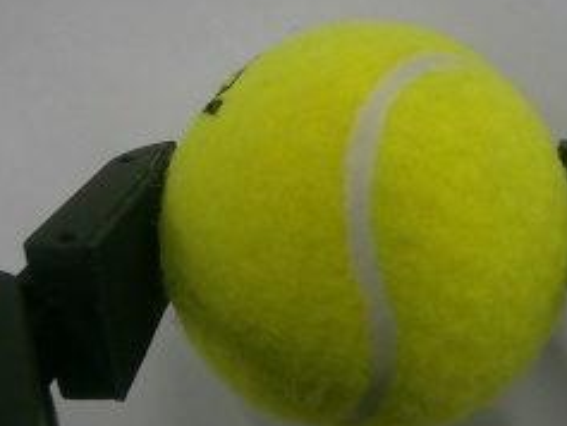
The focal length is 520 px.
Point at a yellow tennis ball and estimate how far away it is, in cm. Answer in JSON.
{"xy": [369, 216], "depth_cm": 6.4}
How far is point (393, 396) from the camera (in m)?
0.068
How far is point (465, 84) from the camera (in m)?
0.071
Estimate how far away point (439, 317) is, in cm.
6.5
